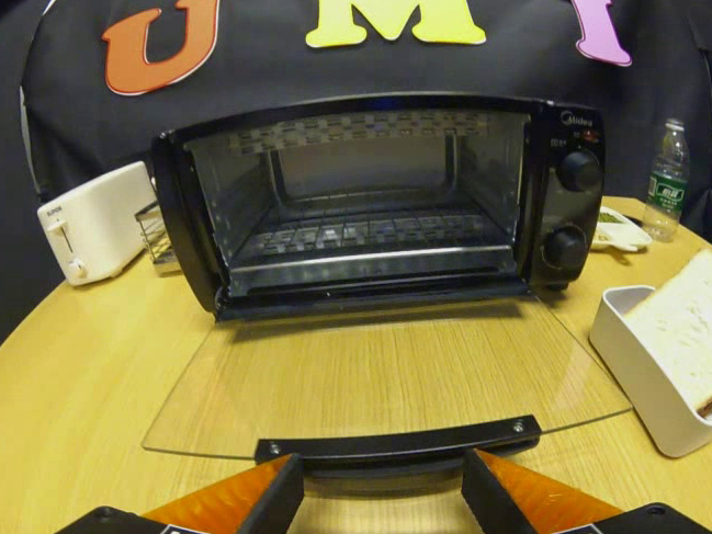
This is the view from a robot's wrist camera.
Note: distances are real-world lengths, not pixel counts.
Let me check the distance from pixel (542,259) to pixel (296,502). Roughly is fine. The vector from pixel (542,259) to pixel (296,502) has a length of 24 centimetres.
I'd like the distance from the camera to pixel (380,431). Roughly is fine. From where the picture was taken, pixel (380,431) is about 18 centimetres away.
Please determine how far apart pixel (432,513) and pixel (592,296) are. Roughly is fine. The actual distance between pixel (432,513) and pixel (592,296) is close to 25 centimetres.
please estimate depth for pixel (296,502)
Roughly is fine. The z-distance from the camera to pixel (296,502) is 11 centimetres.
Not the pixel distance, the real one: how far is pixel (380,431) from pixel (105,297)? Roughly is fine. The real-world distance between pixel (380,431) and pixel (105,297) is approximately 40 centimetres.
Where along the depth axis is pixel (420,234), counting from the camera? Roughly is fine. In this image, the depth of pixel (420,234) is roughly 30 centimetres.
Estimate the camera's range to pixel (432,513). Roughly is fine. Pixel (432,513) has a depth from the camera of 13 centimetres.
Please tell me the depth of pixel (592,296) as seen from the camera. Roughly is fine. The camera sees pixel (592,296) at a depth of 26 centimetres.
